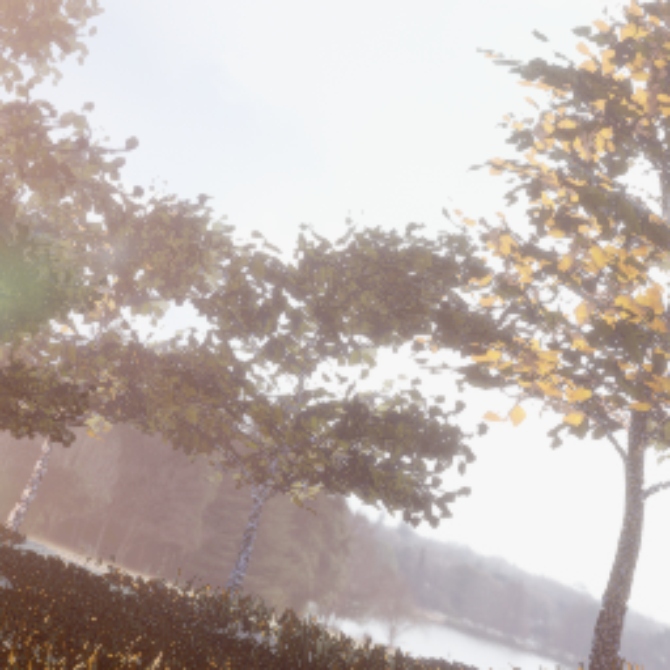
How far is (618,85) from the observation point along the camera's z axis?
40912 millimetres

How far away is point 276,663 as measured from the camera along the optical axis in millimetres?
20682

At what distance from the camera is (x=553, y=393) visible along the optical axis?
37.3 meters

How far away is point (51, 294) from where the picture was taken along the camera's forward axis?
22094 millimetres

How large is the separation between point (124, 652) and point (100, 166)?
27.8 meters

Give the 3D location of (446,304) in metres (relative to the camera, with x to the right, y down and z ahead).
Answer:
(4.35, -1.52, 36.97)

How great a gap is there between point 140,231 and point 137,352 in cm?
790

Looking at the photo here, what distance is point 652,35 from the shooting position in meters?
40.2

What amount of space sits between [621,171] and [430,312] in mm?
12007

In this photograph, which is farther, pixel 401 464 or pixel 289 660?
pixel 401 464

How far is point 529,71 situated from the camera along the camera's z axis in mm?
41493

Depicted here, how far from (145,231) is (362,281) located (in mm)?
12533

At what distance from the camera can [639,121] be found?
38.9m

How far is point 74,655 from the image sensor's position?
46.1ft

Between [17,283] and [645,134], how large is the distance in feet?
96.4

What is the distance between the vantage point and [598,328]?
32.0 metres

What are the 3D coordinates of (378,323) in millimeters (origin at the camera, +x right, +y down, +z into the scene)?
(1736, -822, 41486)

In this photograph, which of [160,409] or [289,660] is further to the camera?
[160,409]

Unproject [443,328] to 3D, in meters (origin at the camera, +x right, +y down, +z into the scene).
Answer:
(4.08, -0.52, 35.73)

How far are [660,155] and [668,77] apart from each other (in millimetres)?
3417
